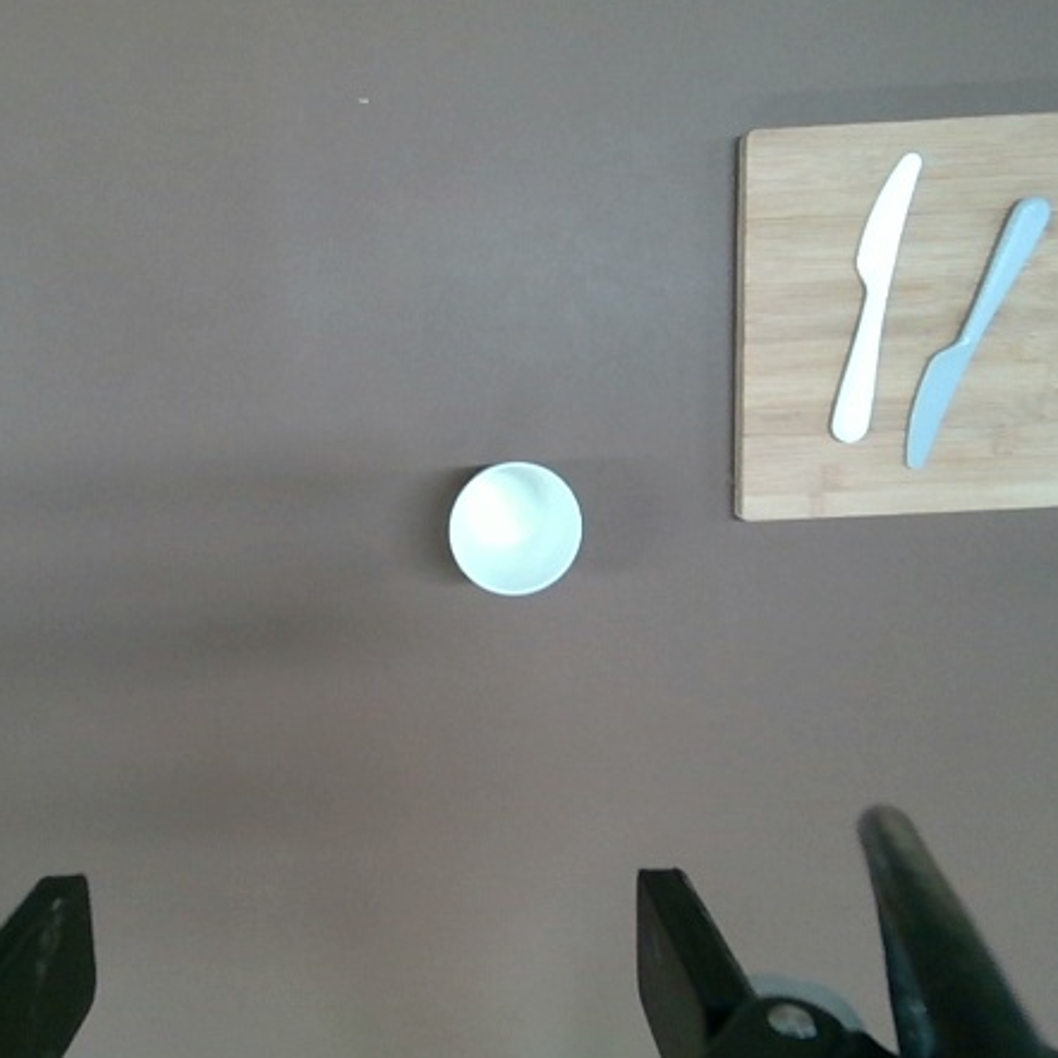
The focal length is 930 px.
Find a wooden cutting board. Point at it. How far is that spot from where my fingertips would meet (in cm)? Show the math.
Where the fingertips would meet: pixel (363, 884), depth ≈ 16.4 cm
Wooden cutting board: pixel (1044, 429), depth ≈ 58.6 cm
Forward = object depth − fingertip depth = 58.6 − 16.4 = 42.2 cm
Right of the fingertips ≈ 40.7 cm
Down from the fingertips ≈ -13.5 cm
Distance = √(forward² + right² + down²) = √(42.2² + 40.7² + (-13.5)²) = 60.2 cm
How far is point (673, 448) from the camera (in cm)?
60.2
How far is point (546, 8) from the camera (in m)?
0.549
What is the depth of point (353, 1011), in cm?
68.7
